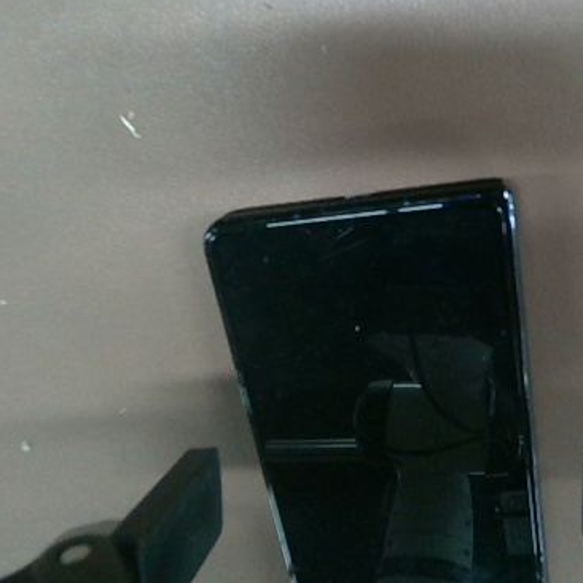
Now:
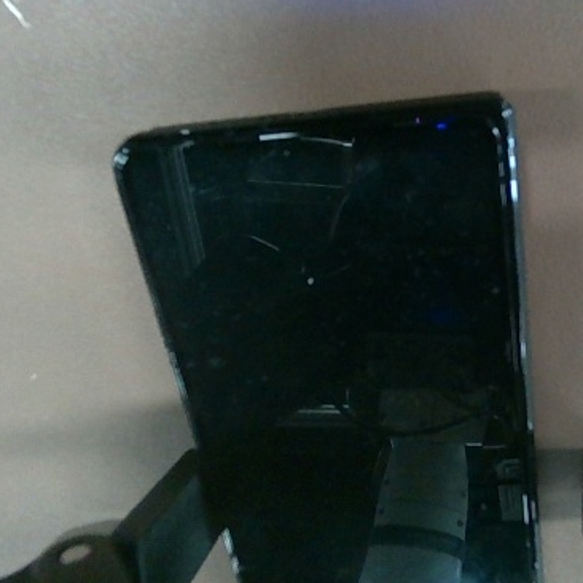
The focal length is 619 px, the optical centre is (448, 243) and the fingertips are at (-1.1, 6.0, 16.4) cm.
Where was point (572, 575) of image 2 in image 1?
[573, 573]
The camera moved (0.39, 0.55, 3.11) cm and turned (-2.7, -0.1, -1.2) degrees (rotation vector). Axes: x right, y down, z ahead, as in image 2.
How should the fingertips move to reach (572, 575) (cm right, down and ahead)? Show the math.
In image 1: (573, 573)
Lens distortion: small
With the camera's turn undone = (573, 573) rotated by (2.7, 0.1, 1.2) degrees = (565, 539)
Disparity in y = 539 - 575 = -36 px
Pixels from centre = 539 - 243 = 296 px
Depth = (focal length × move down - pixels from centre × move ahead) / disparity = (619 × 0.55 - 296 × 3.11) / (-36) = (340.45 - 920.56) / (-36) = -580.11 / (-36) = 16.1 cm
Right of the camera ≈ 3.3 cm
Down from the camera ≈ 8.8 cm
Offset = (right, down, depth) - fingertips = (3.3, 8.8, 16.1) - (-1.1, 6.0, 16.4) = (4.4, 2.8, -0.3) cm
Would closing now pinch that exact spot? no
